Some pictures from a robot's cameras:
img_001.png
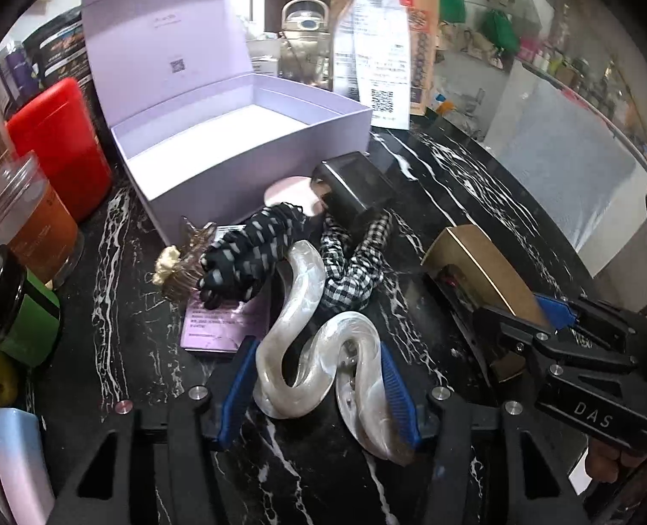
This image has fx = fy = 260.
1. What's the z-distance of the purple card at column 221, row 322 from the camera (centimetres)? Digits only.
13.2
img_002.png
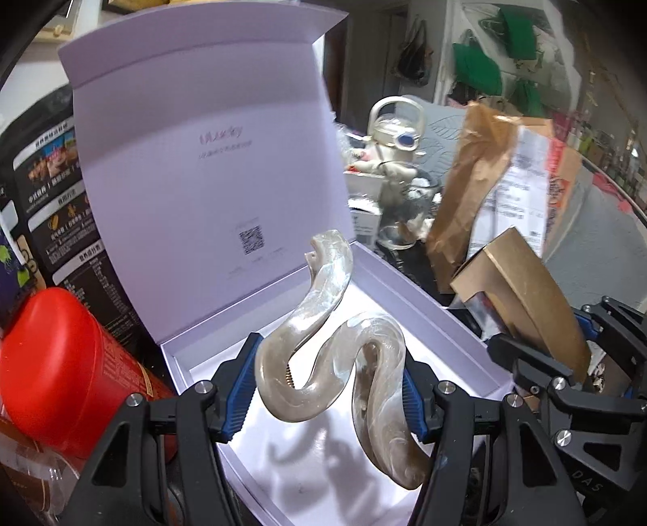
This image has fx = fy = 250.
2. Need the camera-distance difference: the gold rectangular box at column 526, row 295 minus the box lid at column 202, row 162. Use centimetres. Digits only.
-6.5
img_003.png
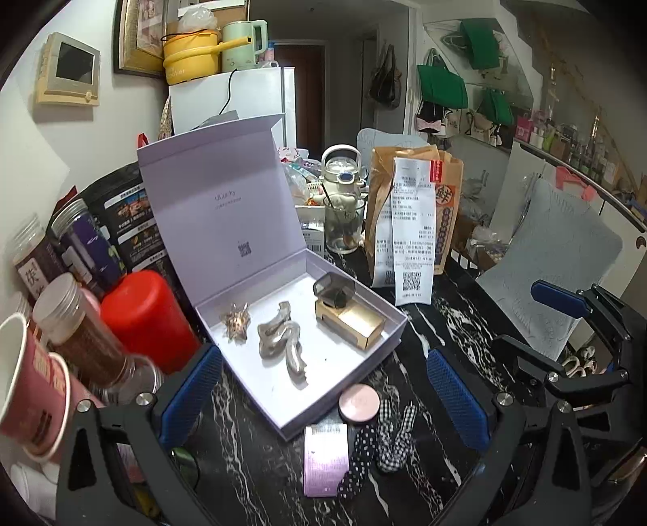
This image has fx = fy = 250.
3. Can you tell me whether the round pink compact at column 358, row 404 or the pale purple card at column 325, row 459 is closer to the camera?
pale purple card
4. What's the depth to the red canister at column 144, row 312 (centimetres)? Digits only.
20.9
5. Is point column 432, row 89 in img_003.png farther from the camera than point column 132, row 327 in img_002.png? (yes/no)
Yes
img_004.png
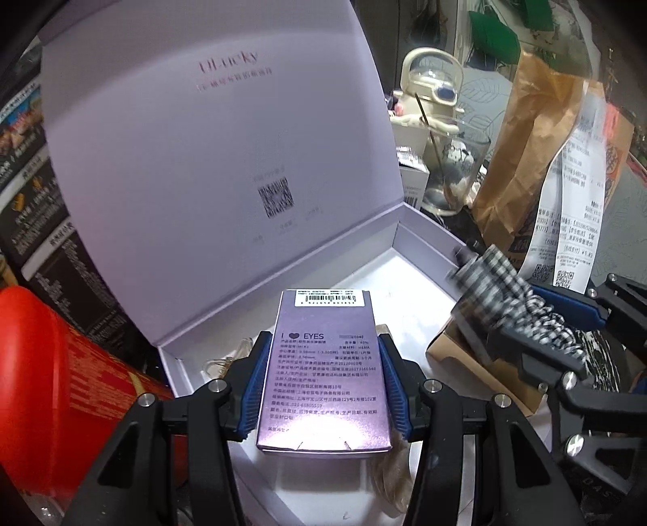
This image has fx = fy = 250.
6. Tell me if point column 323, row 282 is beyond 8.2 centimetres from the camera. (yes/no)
Yes
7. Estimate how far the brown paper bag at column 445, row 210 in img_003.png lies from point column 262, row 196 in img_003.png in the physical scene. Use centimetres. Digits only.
30.6
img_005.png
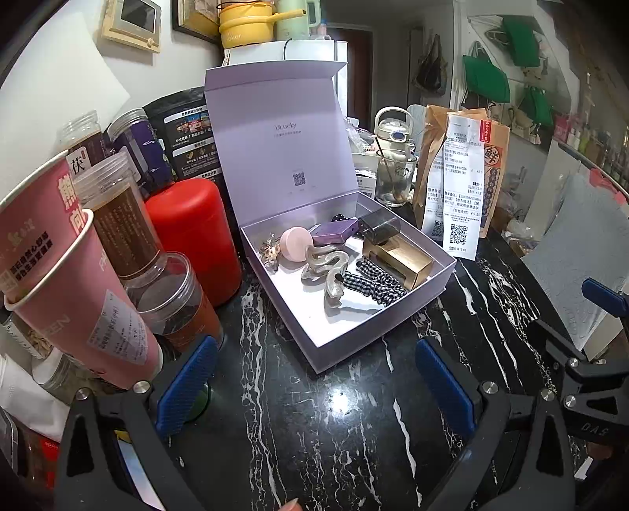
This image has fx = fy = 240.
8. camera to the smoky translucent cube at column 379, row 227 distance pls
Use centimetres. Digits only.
30.8
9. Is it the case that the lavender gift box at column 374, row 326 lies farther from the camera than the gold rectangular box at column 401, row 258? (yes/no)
No
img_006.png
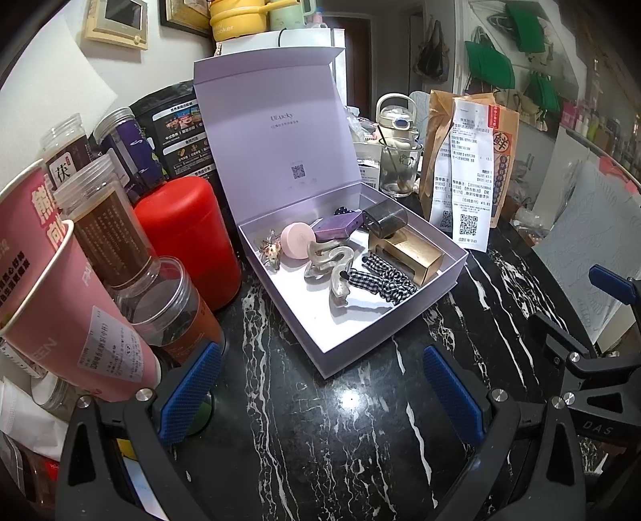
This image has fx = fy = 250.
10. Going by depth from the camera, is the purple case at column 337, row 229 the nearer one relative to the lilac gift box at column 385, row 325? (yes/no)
No
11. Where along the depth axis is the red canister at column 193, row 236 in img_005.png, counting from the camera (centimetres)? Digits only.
23.0
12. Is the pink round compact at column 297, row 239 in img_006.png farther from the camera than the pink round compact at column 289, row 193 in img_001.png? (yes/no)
Yes
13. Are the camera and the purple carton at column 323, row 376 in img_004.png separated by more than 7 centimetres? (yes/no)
Yes
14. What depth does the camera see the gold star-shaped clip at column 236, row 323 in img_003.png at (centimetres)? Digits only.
34.1
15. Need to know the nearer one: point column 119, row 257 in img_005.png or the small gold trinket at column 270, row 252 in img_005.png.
point column 119, row 257 in img_005.png
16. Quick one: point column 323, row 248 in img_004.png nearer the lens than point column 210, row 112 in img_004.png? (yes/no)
No
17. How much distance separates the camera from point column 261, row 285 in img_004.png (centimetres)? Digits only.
15.3
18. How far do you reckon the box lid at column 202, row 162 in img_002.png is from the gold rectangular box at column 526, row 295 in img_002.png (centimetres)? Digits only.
21.4
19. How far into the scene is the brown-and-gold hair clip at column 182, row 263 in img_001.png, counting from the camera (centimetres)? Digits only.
12.3
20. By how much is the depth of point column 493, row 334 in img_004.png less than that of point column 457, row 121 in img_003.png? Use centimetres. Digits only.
156.2
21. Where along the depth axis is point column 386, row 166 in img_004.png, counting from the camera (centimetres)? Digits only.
17.6
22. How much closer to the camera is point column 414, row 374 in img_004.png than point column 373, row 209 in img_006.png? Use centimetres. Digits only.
22.1
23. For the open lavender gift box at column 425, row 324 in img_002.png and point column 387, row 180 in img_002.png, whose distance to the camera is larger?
point column 387, row 180 in img_002.png
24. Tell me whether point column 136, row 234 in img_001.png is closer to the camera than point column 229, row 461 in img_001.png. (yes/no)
No
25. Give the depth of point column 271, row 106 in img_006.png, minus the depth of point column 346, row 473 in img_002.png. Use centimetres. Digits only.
13.8
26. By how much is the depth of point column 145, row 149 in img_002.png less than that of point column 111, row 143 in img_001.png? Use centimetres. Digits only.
11.1
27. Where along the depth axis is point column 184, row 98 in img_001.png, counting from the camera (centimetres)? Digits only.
26.1
